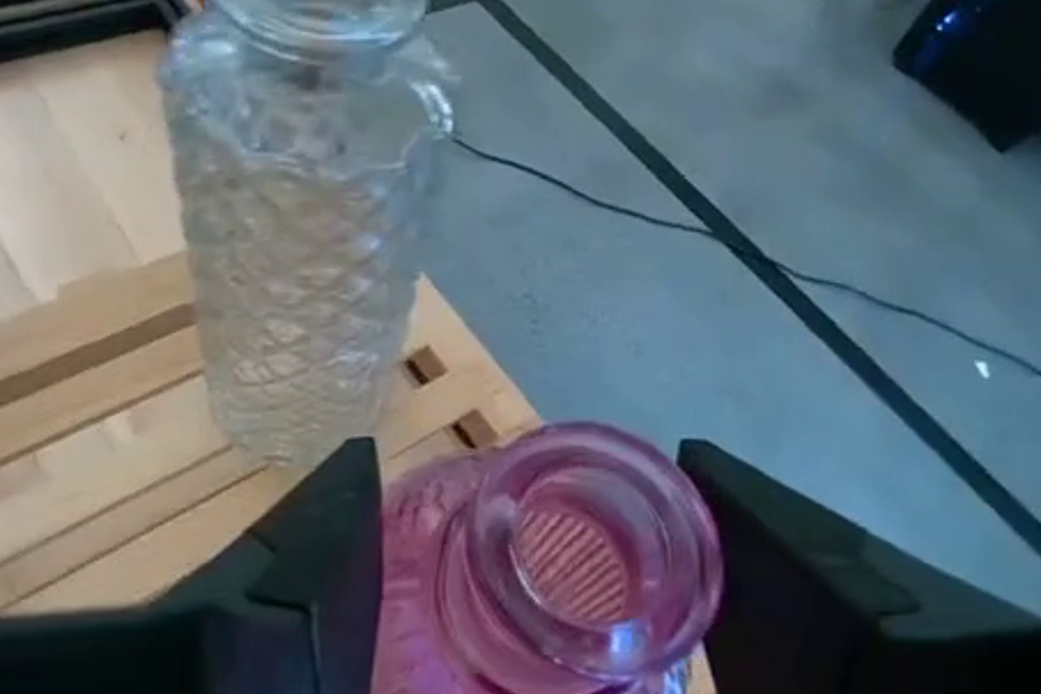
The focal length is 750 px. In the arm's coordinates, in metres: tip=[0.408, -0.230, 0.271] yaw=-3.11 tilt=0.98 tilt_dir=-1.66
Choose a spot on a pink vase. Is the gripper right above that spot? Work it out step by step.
Pink vase: pixel (531, 589)
Going straight down, the gripper lands at: (532, 493)
Error right in the picture ≈ -0.006 m
Error up in the picture ≈ -0.020 m
Picture right, in the arm's axes = (cos(yaw), sin(yaw)) = (cos(-3.11), sin(-3.11)) = (-1.000, -0.032)
Picture up, in the arm's axes = (-sin(yaw), cos(yaw)) = (0.032, -1.000)
Move = error right × picture right + error up × picture up = -0.006 × (-1.000, -0.032) + (-0.020) × (0.032, -1.000) = (0.005, 0.020) m
Goal = tip + move = (0.408, -0.230) + (0.005, 0.020) = (0.413, -0.210) m
Length of the move = √(0.005² + 0.020²) = 0.021 m
Lined up (within 0.02 m)? 0.021 ≥ 0.02, so no
